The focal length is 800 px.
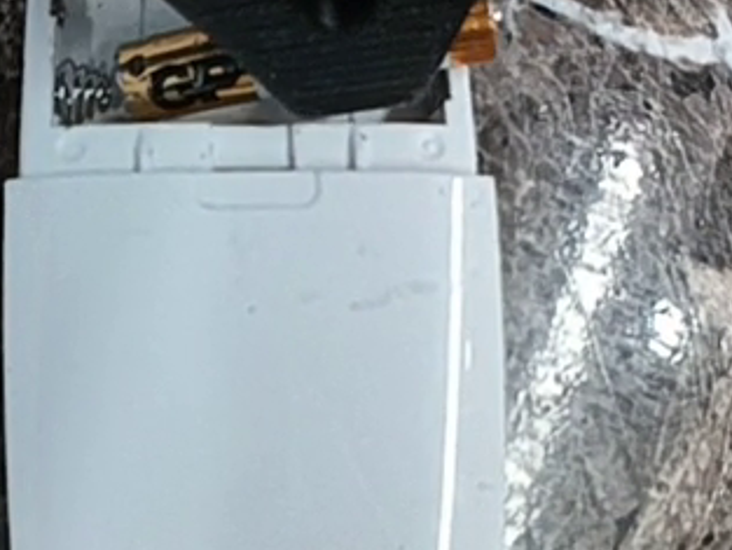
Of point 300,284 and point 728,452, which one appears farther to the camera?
point 728,452

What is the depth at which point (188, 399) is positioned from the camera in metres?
0.079

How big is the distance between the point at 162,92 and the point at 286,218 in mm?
20

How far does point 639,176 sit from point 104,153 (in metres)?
0.075

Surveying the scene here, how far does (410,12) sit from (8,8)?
0.058m

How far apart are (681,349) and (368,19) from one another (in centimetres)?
6.9

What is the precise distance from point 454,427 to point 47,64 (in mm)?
60

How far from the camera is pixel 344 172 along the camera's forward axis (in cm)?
8.6

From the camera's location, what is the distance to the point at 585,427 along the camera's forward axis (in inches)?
4.22

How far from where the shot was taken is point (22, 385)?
0.252 ft

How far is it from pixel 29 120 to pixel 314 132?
0.104ft

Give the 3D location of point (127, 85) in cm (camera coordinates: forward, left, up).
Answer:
(8.6, 2.6, 2.2)

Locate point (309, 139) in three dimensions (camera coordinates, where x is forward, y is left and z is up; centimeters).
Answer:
(8.7, 0.6, 1.5)

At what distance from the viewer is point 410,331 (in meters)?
0.085

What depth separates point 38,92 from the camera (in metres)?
0.083

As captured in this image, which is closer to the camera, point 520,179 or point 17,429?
point 17,429

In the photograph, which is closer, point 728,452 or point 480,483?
point 480,483

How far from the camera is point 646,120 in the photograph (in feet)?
0.377

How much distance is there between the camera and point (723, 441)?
0.112 m

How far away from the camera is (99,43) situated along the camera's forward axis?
0.291ft

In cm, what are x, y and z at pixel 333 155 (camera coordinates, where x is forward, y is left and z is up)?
(8.7, 0.3, 1.3)
